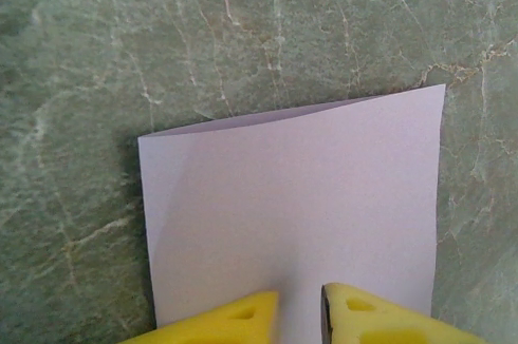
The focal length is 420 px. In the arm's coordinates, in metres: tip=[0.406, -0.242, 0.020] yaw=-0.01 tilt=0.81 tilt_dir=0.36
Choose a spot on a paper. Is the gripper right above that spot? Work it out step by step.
Paper: pixel (290, 202)
Where the gripper would land: (286, 298)
Gap right in the image: about 0.002 m
Gap up in the image: about 0.023 m
Image right, in the arm's axes = (cos(yaw), sin(yaw)) = (cos(-0.01), sin(-0.01)) = (1.000, -0.010)
Image up, in the arm's axes = (-sin(yaw), cos(yaw)) = (0.010, 1.000)
Move = gap right * image right + gap up * image up = 0.002 * (1.000, -0.010) + 0.023 * (0.010, 1.000) = (0.002, 0.023) m
New position = tip + move = (0.406, -0.242) + (0.002, 0.023) = (0.408, -0.219) m
Distance to move = sqrt(0.002^2 + 0.023^2) = 0.023 m
Lined up (within 0.02 m)? 0.023 >= 0.02, so no
